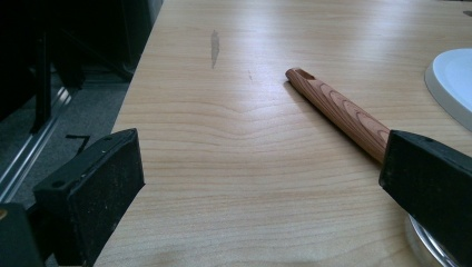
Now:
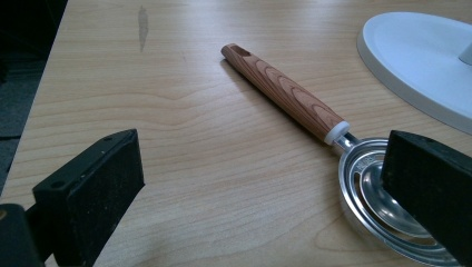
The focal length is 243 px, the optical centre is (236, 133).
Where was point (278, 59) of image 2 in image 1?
[340, 85]
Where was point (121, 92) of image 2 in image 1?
[194, 101]
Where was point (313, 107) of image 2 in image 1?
[379, 133]
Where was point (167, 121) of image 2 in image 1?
[233, 131]
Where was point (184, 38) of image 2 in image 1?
[251, 59]
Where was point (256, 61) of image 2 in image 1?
[321, 85]
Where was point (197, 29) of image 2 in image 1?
[263, 53]
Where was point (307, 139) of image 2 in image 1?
[370, 165]
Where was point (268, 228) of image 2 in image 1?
[328, 245]
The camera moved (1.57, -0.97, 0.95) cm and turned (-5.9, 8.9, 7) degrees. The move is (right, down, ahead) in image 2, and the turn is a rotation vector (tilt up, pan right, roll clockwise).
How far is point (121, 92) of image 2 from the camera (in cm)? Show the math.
Same point in image 1: (194, 101)
Lens distortion: small
With the camera's turn undone = (194, 101) rotated by (5.9, -8.9, -7) degrees = (147, 81)
Parallax in x = 147 - 121 = 26 px
Pixels from centre = 147 - 236 = -89 px
Depth = (focal length * move right - pixels from centre * move ahead) / parallax = (243 * 1.57 - (-89) * 0.95) / 26 = (381.51 - (-84.55)) / 26 = 466.06 / 26 = 17.9 cm
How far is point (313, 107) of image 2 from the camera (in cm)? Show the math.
Same point in image 1: (379, 133)
Lens distortion: small
With the camera's turn undone = (379, 133) rotated by (5.9, -8.9, -7) degrees = (331, 95)
Parallax in x = 331 - 313 = 18 px
Pixels from centre = 331 - 236 = 95 px
Depth = (focal length * move right - pixels from centre * move ahead) / parallax = (243 * 1.57 - 95 * 0.95) / 18 = (381.51 - 90.25) / 18 = 291.26 / 18 = 16.2 cm
